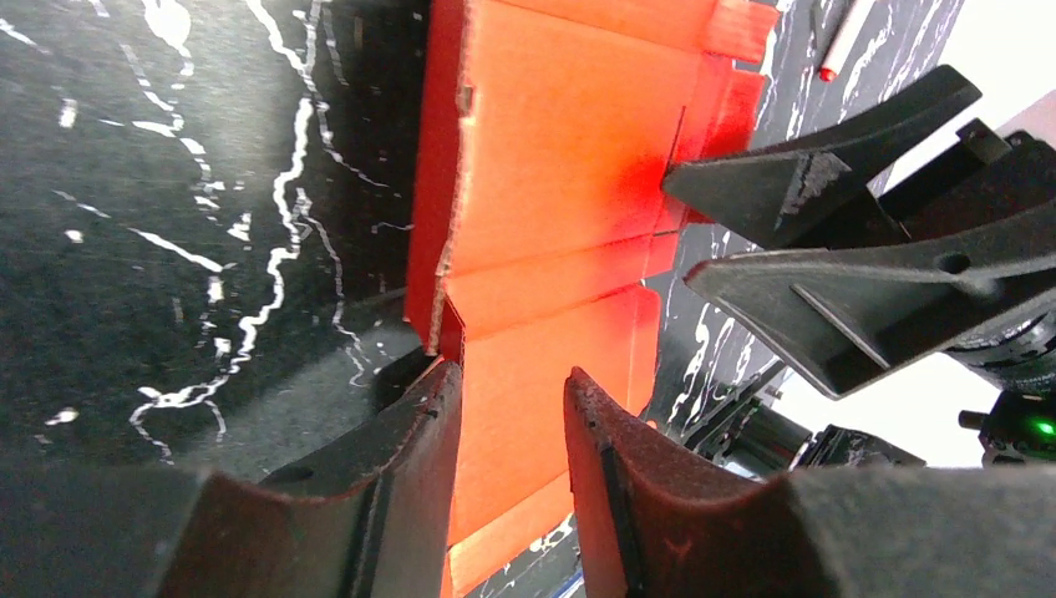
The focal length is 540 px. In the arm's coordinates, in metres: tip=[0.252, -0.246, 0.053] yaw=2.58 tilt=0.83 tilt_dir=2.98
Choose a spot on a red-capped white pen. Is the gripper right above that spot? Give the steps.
Red-capped white pen: at (837, 56)
Where the gripper would land: (447, 327)
Offset right in the image ~ 0.293 m
Offset up in the image ~ 0.046 m
Image right, in the arm's axes = (cos(yaw), sin(yaw)) = (cos(2.58), sin(2.58)) = (-0.846, 0.533)
Image up, in the arm's axes = (-sin(yaw), cos(yaw)) = (-0.533, -0.846)
Move = offset right * image right + offset up * image up = 0.293 * (-0.846, 0.533) + 0.046 * (-0.533, -0.846) = (-0.272, 0.117) m
Target = tip + move = (0.252, -0.246) + (-0.272, 0.117) = (-0.020, -0.129) m
Distance to move = sqrt((-0.272)**2 + 0.117**2) = 0.296 m
Lined up (within 0.02 m)? 0.296 >= 0.02, so no
